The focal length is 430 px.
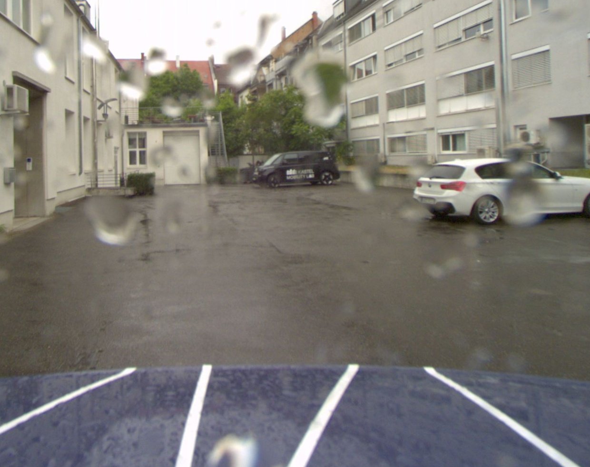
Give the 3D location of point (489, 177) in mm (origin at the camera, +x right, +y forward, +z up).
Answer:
(4174, 10597, 1322)

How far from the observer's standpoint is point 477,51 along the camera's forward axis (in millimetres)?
22962

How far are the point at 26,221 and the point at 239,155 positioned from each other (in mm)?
29794

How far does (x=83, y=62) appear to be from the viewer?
1656cm

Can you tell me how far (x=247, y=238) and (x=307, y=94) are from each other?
28897 millimetres

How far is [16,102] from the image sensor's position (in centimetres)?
760

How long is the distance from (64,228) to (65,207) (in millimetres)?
4875

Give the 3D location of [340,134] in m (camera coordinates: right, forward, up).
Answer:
(3.76, 37.97, 8.55)

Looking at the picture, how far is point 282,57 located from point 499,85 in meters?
33.4

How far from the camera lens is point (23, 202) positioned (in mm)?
10532

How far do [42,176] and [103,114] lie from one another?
11190 mm

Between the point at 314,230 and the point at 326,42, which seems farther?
the point at 326,42

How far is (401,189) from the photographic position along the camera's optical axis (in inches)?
811

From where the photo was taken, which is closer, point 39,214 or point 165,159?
point 39,214

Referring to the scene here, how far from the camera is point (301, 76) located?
44.1 m

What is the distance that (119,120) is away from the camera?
25.5 metres

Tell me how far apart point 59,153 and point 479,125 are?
20269 millimetres

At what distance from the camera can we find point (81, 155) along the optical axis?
1597 cm

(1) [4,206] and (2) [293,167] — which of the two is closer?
(1) [4,206]

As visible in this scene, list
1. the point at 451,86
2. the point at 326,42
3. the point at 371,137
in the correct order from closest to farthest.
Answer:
the point at 451,86
the point at 371,137
the point at 326,42

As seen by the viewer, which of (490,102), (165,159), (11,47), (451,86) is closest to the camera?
(11,47)

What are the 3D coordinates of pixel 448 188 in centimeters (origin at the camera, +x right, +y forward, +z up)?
(329, 1048, 107)

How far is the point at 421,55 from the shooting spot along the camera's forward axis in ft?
89.0
